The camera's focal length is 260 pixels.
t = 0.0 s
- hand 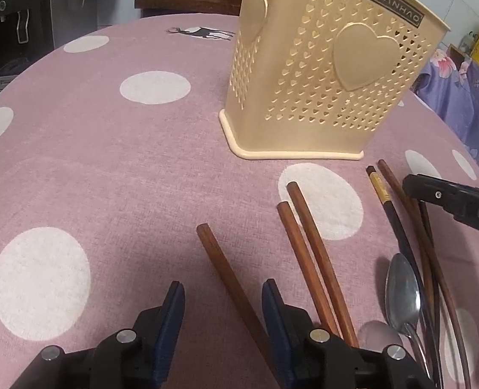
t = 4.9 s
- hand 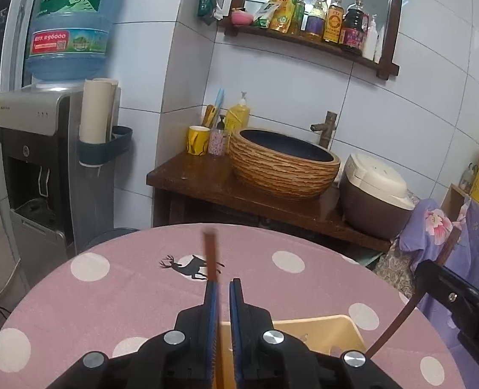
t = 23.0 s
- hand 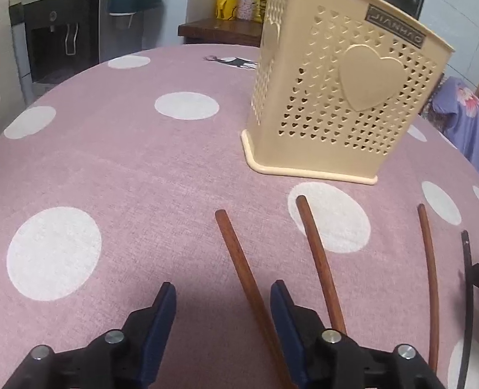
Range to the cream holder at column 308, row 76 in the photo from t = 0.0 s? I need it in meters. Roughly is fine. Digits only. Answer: 0.15
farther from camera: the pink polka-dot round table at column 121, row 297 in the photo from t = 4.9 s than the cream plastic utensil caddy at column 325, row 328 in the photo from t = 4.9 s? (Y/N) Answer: Y.
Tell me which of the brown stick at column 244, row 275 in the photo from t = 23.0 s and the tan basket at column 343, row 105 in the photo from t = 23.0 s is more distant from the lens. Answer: tan basket
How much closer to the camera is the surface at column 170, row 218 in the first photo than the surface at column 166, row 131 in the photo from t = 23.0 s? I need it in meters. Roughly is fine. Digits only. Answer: 0.08
